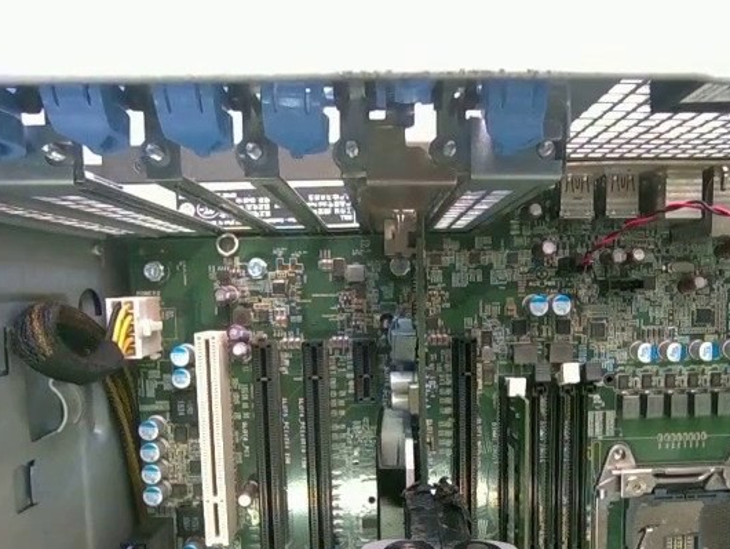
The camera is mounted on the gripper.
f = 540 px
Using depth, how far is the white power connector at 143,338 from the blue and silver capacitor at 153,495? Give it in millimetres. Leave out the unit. 65
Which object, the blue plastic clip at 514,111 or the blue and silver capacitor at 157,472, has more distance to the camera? blue and silver capacitor
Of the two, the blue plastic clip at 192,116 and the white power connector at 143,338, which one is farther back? white power connector
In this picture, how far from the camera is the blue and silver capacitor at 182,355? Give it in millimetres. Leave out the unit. 216
